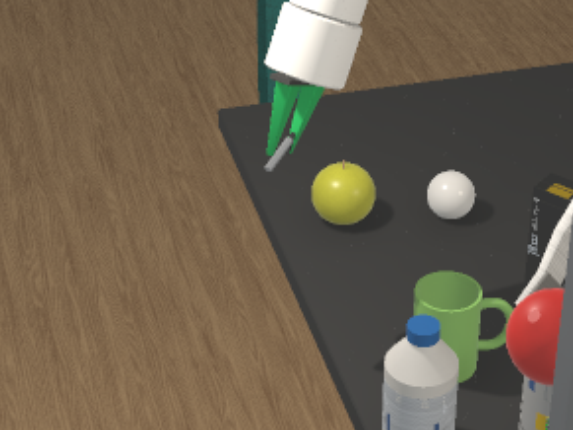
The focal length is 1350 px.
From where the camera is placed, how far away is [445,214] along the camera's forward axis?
1571 mm

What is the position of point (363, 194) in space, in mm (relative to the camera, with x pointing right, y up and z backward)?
(88, 23, -1551)

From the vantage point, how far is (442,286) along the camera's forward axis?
136.3 cm

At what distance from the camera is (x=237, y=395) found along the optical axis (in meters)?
2.577

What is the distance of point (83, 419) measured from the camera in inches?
99.81

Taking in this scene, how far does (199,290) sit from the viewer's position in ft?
9.343

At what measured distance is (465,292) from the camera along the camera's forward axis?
4.453 feet

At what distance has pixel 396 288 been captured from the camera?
1.483m

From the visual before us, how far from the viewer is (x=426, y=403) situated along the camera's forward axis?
1.214 m

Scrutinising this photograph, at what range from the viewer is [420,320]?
1.214 meters
